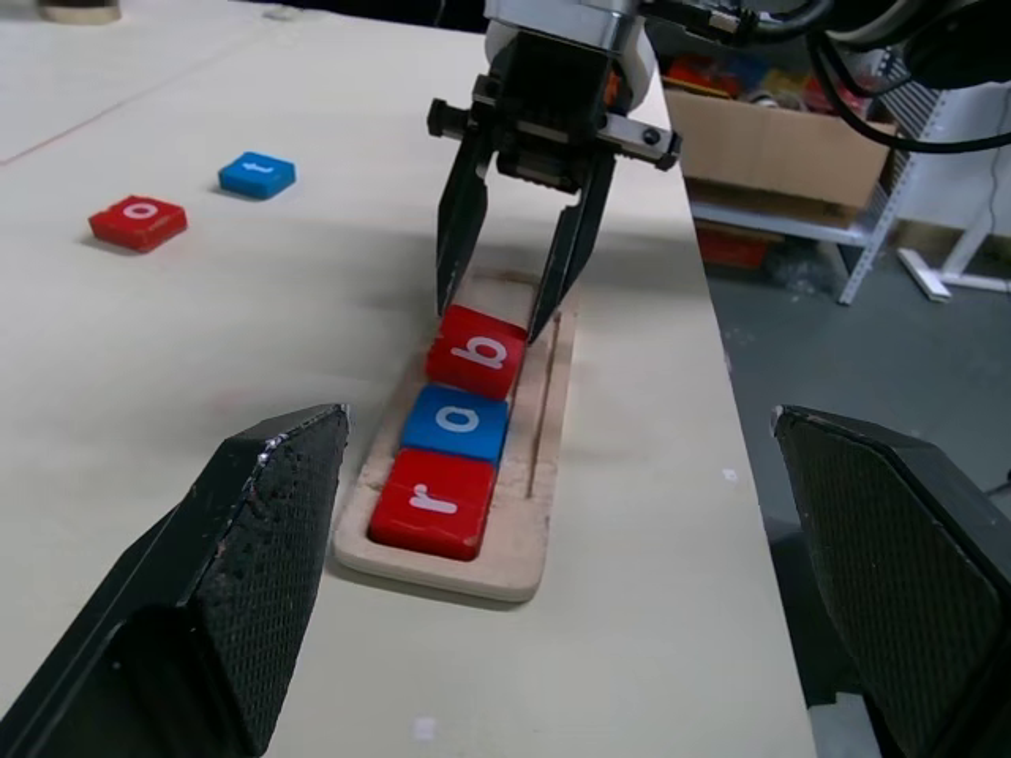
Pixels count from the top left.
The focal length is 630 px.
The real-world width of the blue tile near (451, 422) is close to 3.1 centimetres.
